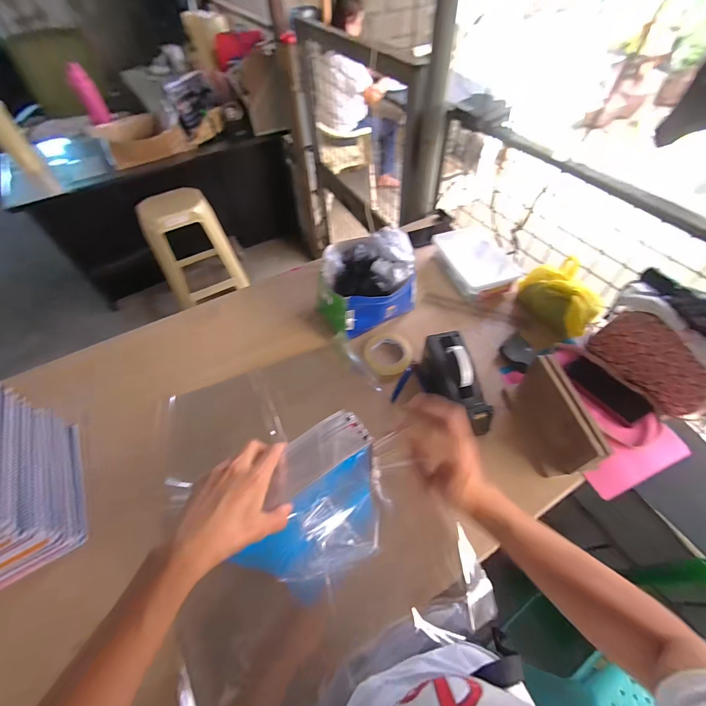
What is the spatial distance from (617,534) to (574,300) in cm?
81.8

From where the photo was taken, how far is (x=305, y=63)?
1.61 m

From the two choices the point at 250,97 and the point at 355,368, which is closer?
the point at 355,368

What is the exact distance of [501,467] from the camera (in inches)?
27.57

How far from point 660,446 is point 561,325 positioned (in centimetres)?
30.6

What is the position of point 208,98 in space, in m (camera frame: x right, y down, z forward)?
(-0.880, -1.547, 1.984)

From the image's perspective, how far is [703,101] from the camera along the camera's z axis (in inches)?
32.31

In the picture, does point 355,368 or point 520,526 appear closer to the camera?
point 520,526

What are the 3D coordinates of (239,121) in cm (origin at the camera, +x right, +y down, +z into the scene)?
(-70.0, -142.6, 201.2)

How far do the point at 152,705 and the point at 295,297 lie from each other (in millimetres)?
806

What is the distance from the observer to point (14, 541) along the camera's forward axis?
483 mm

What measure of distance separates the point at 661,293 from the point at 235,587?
1026mm

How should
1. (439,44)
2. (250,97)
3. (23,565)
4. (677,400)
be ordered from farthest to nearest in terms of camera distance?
(250,97) > (439,44) > (677,400) > (23,565)

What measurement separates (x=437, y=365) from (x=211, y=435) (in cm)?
49.3

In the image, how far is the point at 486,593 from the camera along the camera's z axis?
0.51 meters

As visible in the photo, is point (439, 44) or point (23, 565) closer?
point (23, 565)

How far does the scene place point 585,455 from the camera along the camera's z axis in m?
0.54

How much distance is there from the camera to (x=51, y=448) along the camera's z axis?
615 mm

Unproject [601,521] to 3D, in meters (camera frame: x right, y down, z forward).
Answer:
(0.812, 0.552, 1.067)

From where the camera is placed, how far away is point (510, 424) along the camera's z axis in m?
0.69

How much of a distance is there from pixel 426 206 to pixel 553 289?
58.2 centimetres

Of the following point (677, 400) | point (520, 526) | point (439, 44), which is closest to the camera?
point (520, 526)

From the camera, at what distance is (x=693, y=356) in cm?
59.2
